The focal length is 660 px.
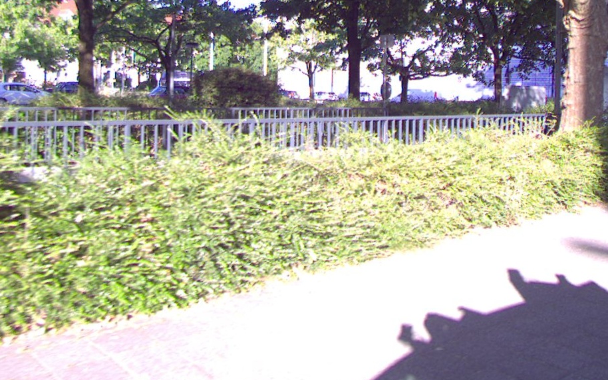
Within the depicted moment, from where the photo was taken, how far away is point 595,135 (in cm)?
853

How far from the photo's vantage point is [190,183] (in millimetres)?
4807

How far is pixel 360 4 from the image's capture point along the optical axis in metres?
20.6

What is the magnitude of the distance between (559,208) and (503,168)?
3.75 feet

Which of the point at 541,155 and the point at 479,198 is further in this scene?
the point at 541,155

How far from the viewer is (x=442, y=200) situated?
6964 mm

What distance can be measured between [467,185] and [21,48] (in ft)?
135

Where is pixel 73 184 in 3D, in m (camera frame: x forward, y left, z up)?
(4.45, 1.56, 0.04)

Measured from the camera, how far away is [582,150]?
8494 mm

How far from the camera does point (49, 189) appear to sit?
4.32m

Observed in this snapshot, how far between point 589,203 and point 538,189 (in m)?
0.95

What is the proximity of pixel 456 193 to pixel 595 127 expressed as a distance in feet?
9.97

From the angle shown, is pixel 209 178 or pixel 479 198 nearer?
pixel 209 178

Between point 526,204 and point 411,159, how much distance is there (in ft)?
6.19

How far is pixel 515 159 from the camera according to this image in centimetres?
740

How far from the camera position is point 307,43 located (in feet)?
145

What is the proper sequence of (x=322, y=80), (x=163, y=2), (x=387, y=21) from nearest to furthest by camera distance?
(x=387, y=21) < (x=163, y=2) < (x=322, y=80)

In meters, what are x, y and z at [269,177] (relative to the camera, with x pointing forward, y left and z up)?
(4.93, 0.26, 0.09)

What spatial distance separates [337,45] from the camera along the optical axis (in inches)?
1497

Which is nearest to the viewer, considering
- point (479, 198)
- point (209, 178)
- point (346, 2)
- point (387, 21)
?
point (209, 178)

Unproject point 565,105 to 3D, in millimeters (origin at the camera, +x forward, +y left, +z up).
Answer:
(10236, -4029, 1261)

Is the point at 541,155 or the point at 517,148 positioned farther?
the point at 541,155

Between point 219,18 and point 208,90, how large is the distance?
45.8ft
